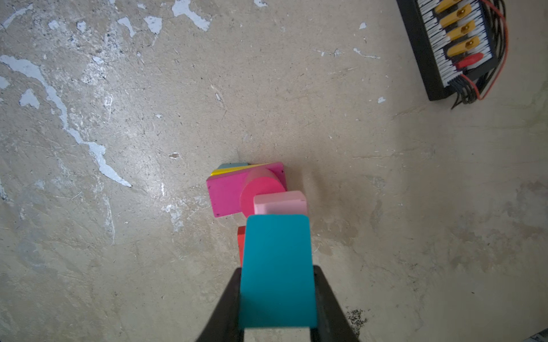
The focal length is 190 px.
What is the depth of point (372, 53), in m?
0.20
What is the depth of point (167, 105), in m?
0.19
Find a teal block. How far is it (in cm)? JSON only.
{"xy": [276, 284], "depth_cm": 7.6}
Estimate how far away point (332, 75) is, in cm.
19.9
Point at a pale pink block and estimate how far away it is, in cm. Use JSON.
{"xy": [282, 203], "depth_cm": 10.6}
